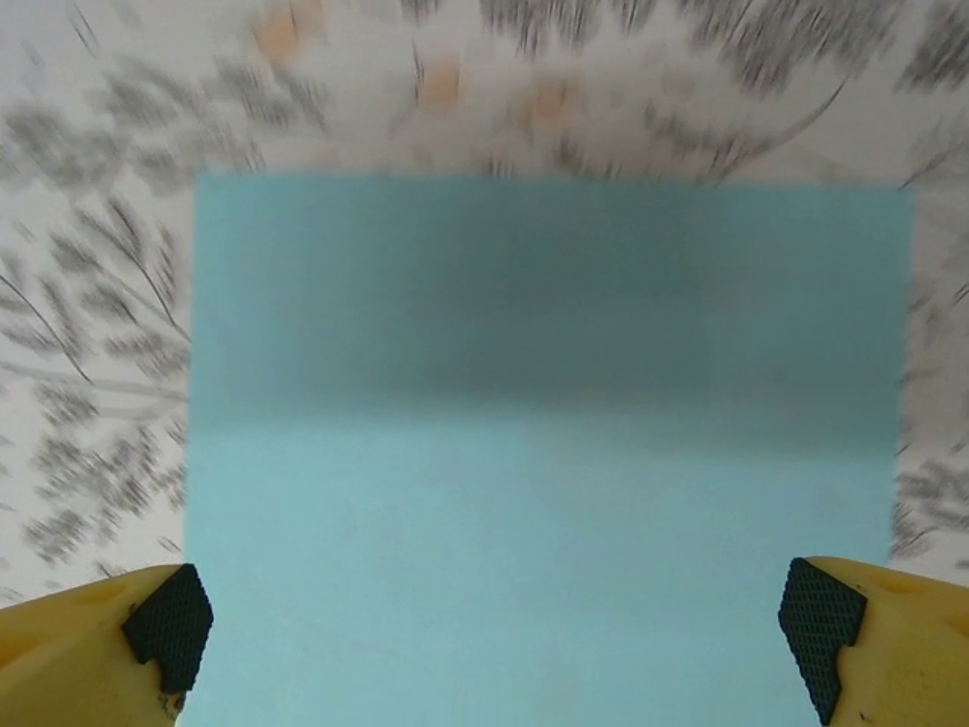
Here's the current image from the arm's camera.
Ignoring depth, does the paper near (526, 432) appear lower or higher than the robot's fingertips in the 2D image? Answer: higher
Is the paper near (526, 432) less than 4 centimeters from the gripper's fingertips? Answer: no
